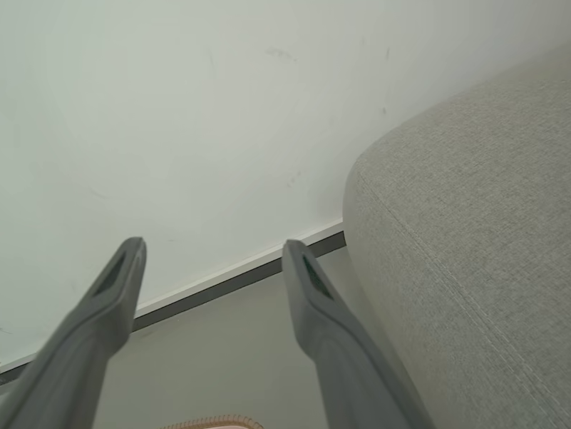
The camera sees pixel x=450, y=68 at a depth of 66.4 cm.
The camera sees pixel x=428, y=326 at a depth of 28.7 cm.
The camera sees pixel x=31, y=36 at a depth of 49.1 cm.
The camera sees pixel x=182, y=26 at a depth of 53.6 cm.
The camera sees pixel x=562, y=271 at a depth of 22.7 cm.
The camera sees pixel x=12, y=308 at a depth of 74.0 cm.
